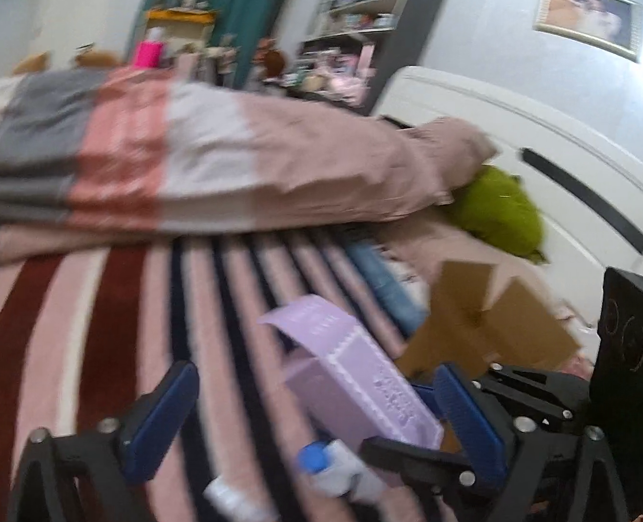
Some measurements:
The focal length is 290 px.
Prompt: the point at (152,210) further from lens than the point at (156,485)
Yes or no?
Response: yes

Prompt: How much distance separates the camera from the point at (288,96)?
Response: Its depth is about 149.8 cm.

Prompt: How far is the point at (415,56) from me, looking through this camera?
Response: Somewhere near 128.6 cm.

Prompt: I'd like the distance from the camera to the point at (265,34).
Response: Roughly 216.7 cm from the viewpoint.

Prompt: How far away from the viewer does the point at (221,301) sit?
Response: I'd say 38.5 cm.

